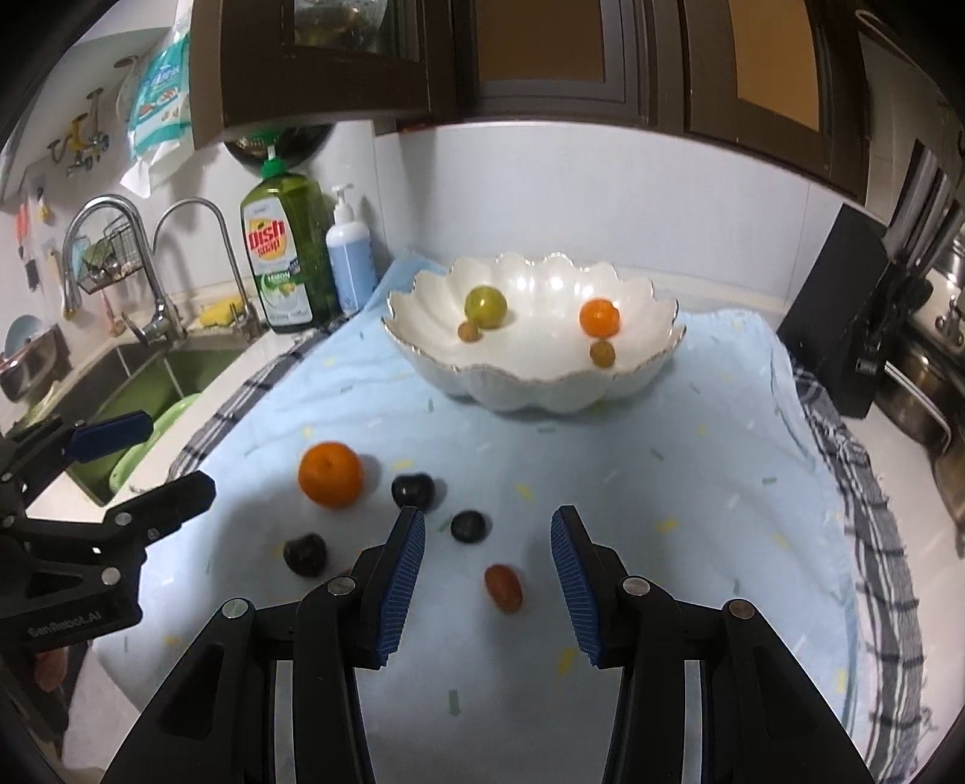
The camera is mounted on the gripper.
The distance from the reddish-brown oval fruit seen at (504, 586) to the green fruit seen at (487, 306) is 290 millimetres.
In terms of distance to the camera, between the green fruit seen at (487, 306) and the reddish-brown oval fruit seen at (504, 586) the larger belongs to the green fruit.
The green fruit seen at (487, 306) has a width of 47 millimetres.
